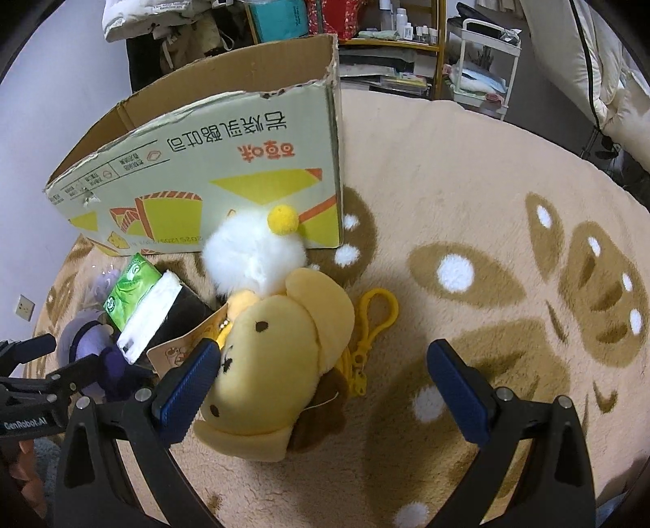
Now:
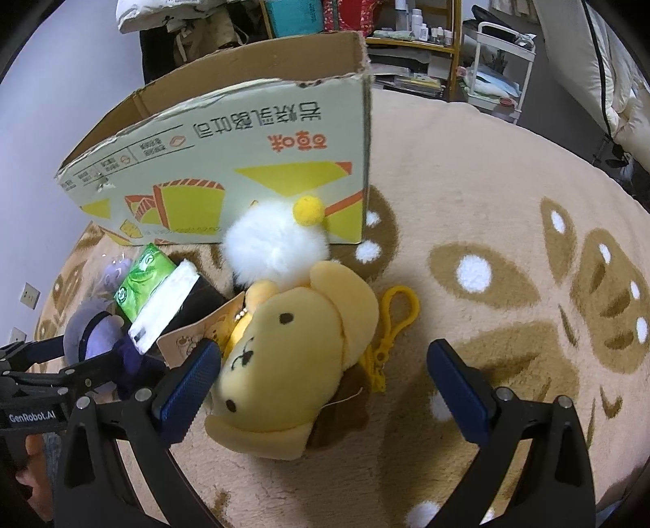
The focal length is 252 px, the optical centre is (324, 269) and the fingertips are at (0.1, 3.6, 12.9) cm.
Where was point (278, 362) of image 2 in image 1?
[256, 369]
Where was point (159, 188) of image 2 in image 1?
[141, 201]
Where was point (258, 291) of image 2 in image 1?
[238, 300]
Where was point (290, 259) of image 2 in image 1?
[268, 268]
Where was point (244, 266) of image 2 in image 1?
[223, 277]
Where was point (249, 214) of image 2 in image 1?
[226, 224]
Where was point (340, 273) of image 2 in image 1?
[315, 280]
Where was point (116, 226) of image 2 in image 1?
[104, 238]
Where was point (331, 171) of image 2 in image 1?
[302, 178]
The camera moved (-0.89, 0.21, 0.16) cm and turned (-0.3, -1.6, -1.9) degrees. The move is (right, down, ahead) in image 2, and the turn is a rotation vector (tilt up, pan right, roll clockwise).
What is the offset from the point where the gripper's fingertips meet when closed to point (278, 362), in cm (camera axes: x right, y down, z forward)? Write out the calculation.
Same point in image 1: (256, 369)
Lens distortion: too large to triangulate
Estimated depth ~ 9.4 cm
Right of the camera ~ -1.8 cm
Down from the camera ~ 3.7 cm
From the fingertips = (right, down, depth) - fingertips = (-1.8, 3.7, 9.4) - (0.1, 3.6, 12.9) = (-1.9, 0.1, -3.5) cm
Between the fingers? maybe
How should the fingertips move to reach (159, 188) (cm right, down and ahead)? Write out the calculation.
Same point in image 1: (141, 201)
Lens distortion: too large to triangulate
Estimated depth ~ 12.1 cm
Right of the camera ~ -9.9 cm
Down from the camera ~ -4.8 cm
From the fingertips = (right, down, depth) - fingertips = (-9.9, -4.8, 12.1) - (0.1, 3.6, 12.9) = (-10.0, -8.4, -0.8) cm
Between the fingers? no
